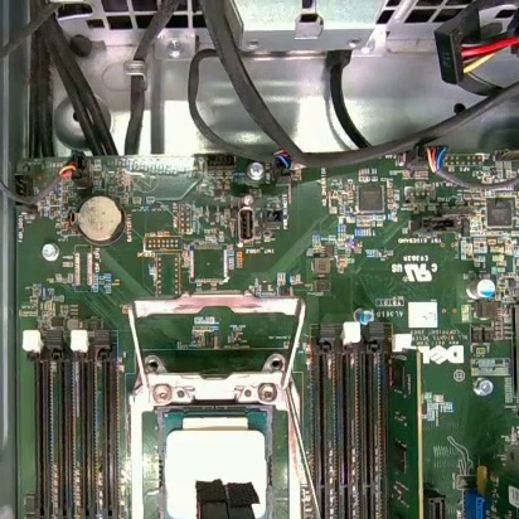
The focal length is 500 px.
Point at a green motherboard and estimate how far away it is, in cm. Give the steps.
Position in the image: (408, 270)
Opposite edges: (18, 375), (515, 375)
Size in the image = 515 - 18 = 497 px
Real size ≈ 22.5 cm
Depth = focal length · real size / size in the image = 500 · 22.5 / 497 = 22.6 cm
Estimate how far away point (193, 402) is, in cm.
22.1
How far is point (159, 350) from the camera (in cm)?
22.6
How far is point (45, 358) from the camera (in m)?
0.219
